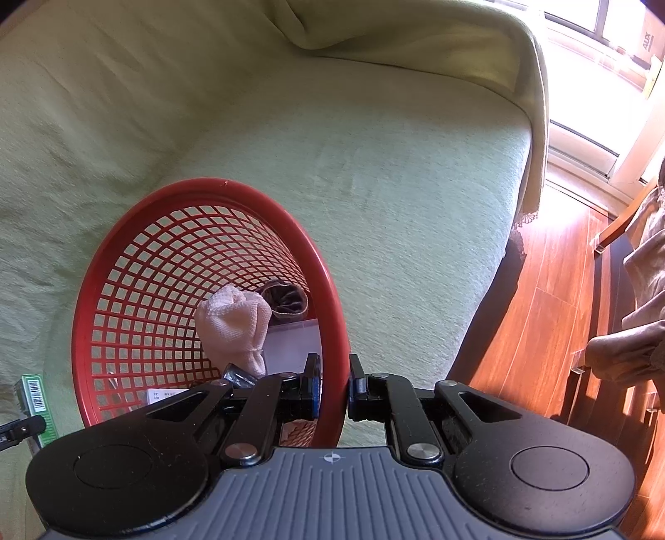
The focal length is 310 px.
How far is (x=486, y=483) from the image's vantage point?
1.78 inches

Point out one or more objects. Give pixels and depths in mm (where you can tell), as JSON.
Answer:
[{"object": "red mesh basket", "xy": [137, 299]}, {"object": "wooden floor", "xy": [553, 291], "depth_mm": 731}, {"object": "white rolled cloth", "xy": [233, 328]}]

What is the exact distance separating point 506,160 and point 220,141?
1.556ft

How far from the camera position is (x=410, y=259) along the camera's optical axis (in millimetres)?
353

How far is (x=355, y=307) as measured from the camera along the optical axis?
343 millimetres

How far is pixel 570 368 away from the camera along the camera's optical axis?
0.641 m

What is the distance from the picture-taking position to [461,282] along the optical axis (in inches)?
13.36

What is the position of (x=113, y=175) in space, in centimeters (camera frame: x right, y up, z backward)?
(-34.3, 18.0, -37.2)

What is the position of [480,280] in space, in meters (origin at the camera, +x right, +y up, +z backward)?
(0.179, 0.011, -0.340)

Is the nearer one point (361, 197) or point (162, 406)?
point (162, 406)

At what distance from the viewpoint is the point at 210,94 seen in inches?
17.73

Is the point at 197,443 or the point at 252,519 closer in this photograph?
the point at 252,519

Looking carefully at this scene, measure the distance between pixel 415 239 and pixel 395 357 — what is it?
14.4cm

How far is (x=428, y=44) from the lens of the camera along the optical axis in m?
0.400

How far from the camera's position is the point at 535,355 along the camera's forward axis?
0.678 meters

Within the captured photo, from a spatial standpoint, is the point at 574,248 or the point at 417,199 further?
the point at 574,248

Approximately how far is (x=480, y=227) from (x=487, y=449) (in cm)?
36.0

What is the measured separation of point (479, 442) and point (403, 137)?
0.449 m
